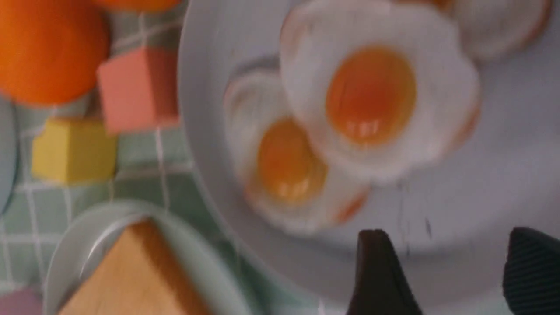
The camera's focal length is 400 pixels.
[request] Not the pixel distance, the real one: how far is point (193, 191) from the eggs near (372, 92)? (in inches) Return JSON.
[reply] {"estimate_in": 5.1}
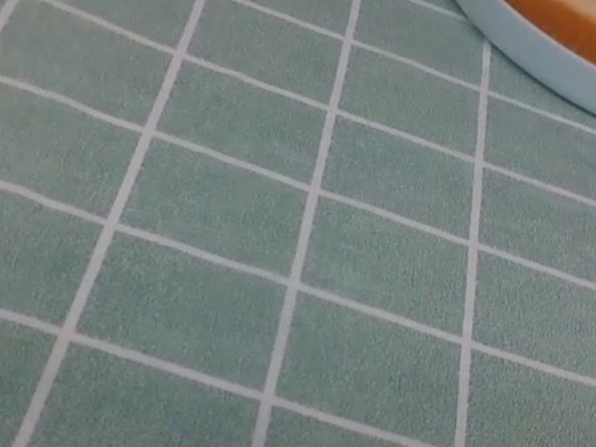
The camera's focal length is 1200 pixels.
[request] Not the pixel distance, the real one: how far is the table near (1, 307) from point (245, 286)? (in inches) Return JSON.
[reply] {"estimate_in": 2.4}
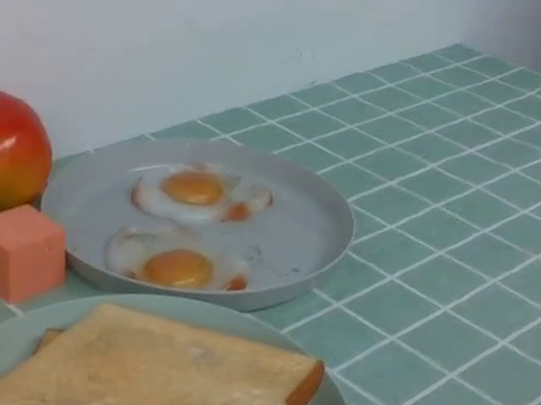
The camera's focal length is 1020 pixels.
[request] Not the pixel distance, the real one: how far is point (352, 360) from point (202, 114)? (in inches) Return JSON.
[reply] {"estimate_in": 12.0}
